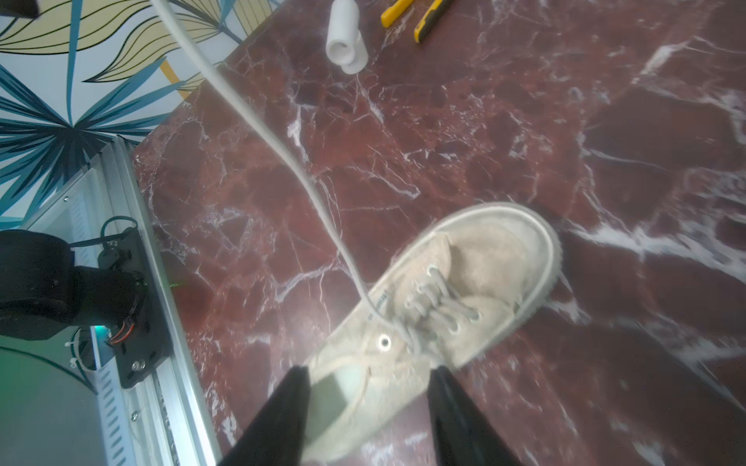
**Question:** How far must the end effector travel sideways and vertically to aim directly at the marble? In centimetres, please.
**Answer:** 19.0 centimeters right, 7.3 centimeters up

**Question:** Gripper pointing at the shoe with under 4 centimeters of offset from its axis?
**Answer:** No

**Question:** What advance is still needed to bring the fingertips level with the marble? In centimetres, please.
**Answer:** 21.0 centimeters

**Question:** Along the tool's pointing axis, how far past the tip is the shoe? In centimetres, please.
**Answer:** 10.5 centimeters

